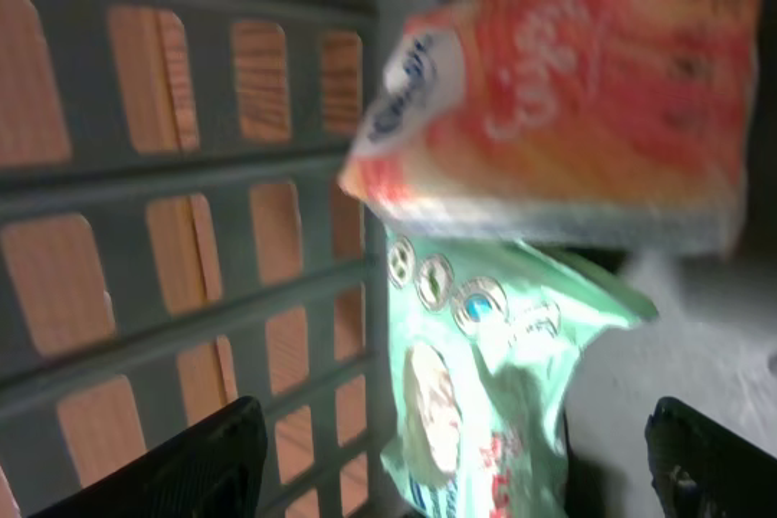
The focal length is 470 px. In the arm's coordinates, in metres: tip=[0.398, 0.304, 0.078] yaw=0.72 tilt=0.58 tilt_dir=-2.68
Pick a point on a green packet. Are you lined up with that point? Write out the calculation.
Green packet: pixel (501, 307)
Spot straight below the gripper: (496, 377)
Error right in the picture ≈ 0.001 m
Error up in the picture ≈ 0.019 m
Picture right, in the arm's axes = (cos(yaw), sin(yaw)) = (cos(0.72), sin(0.72)) = (0.752, 0.659)
Picture up, in the arm's axes = (-sin(yaw), cos(yaw)) = (-0.659, 0.752)
Move = error right × picture right + error up × picture up = 0.001 × (0.752, 0.659) + 0.019 × (-0.659, 0.752) = (-0.012, 0.015) m
Target = tip + move = (0.398, 0.304) + (-0.012, 0.015) = (0.386, 0.319) m
Length of the move = √((-0.012)² + 0.015²) = 0.019 m
Lined up (within 0.02 m)? 0.019 < 0.02, so yes
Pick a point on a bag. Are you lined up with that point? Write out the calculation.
Bag: pixel (553, 131)
Spot straight below the gripper: (496, 377)
Error right in the picture ≈ 0.015 m
Error up in the picture ≈ 0.058 m
Picture right, in the arm's axes = (cos(yaw), sin(yaw)) = (cos(0.72), sin(0.72)) = (0.752, 0.659)
Picture up, in the arm's axes = (-sin(yaw), cos(yaw)) = (-0.659, 0.752)
Move = error right × picture right + error up × picture up = 0.015 × (0.752, 0.659) + 0.058 × (-0.659, 0.752) = (-0.027, 0.054) m
Target = tip + move = (0.398, 0.304) + (-0.027, 0.054) = (0.371, 0.358) m
Length of the move = √((-0.027)² + 0.054²) = 0.060 m
Lined up (within 0.02 m)? 0.060 ≥ 0.02, so no
